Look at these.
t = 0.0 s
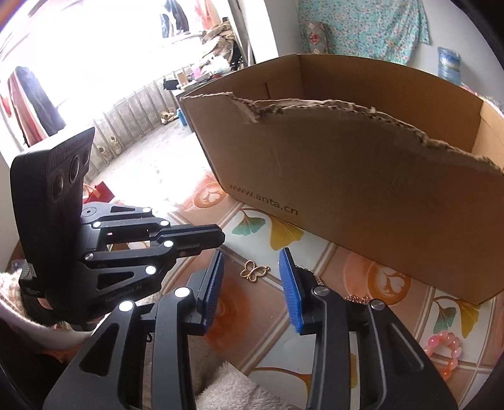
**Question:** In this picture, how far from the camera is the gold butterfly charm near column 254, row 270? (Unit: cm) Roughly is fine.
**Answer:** 14 centimeters

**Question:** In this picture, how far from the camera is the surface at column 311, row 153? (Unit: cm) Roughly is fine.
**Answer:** 9 centimeters

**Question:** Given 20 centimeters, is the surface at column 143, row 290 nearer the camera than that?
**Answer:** yes

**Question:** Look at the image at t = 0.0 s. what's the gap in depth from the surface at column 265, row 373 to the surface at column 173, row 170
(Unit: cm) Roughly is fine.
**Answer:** 18 centimeters

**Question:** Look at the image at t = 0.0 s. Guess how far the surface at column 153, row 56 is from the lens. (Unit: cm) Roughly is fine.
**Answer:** 161 centimeters

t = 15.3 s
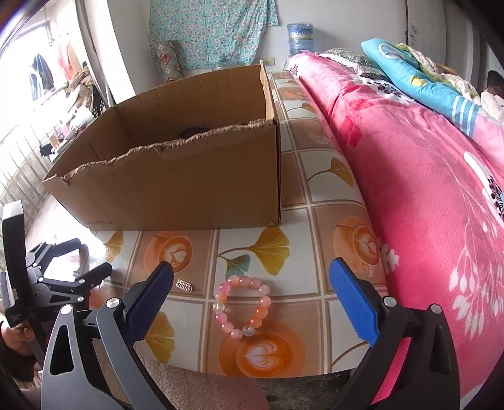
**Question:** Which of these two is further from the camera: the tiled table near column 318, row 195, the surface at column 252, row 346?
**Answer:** the tiled table near column 318, row 195

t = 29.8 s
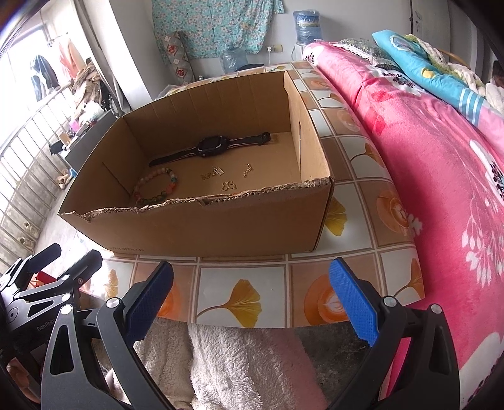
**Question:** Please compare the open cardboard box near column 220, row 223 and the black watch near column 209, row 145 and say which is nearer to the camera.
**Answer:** the open cardboard box

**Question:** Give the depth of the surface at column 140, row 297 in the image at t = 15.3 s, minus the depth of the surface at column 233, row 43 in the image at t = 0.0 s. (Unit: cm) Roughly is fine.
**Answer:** -136 centimeters

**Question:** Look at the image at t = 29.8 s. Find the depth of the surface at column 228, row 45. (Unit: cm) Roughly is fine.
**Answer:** 148 centimeters

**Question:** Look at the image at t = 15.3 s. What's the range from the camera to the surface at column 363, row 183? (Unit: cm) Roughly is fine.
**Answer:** 25 centimeters

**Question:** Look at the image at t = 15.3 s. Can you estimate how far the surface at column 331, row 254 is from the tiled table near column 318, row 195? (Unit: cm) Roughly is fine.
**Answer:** 7 centimeters

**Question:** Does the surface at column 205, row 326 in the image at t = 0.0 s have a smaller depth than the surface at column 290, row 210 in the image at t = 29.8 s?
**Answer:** yes

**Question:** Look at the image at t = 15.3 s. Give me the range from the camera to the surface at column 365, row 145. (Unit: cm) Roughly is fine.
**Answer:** 25 centimeters

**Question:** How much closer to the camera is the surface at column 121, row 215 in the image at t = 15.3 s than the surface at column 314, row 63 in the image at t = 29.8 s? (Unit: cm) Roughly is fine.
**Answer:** 39 centimeters

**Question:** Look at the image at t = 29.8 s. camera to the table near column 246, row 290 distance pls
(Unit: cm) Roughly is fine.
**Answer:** 19 centimeters

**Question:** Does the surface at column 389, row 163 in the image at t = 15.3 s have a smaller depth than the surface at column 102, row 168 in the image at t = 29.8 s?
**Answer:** yes

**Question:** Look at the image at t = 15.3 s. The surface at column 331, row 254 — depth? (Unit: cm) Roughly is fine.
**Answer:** 17 centimeters

